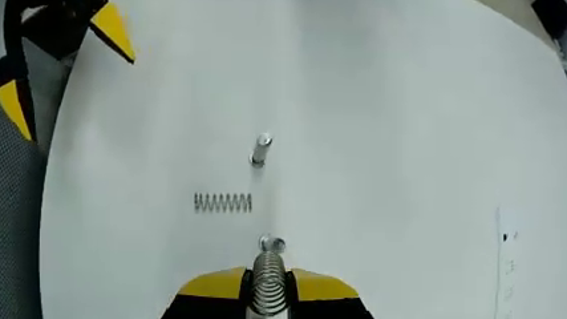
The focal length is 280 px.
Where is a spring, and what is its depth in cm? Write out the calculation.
Pixel: (206, 202)
Edge pixels: (194, 202), (251, 202)
Apparent span = 251 - 194 = 57 px
Actual span: about 5.3 cm
Depth = focal length * actual span / apparent span = 280 * 5.3 / 57 = 26.0 cm
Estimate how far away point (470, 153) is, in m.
0.306
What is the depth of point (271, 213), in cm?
25.7
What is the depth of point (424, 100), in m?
0.319
